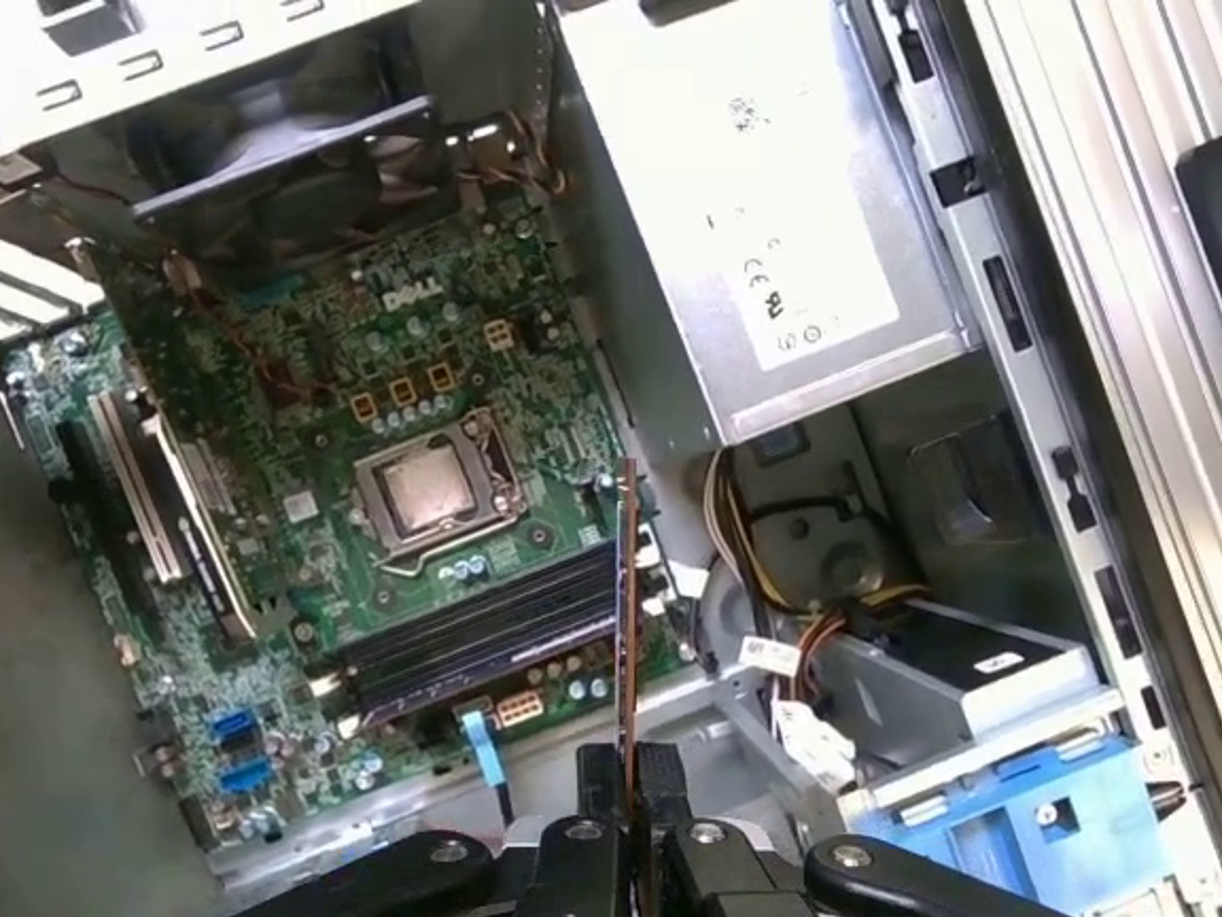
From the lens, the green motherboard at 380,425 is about 368 mm away.
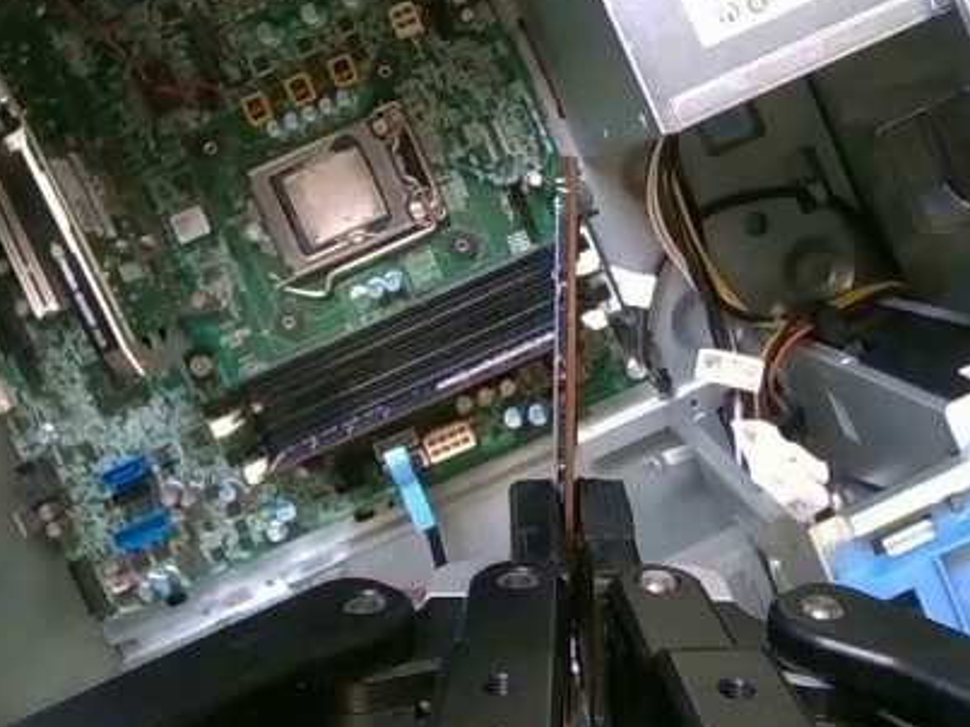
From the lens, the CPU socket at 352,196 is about 372 mm away.
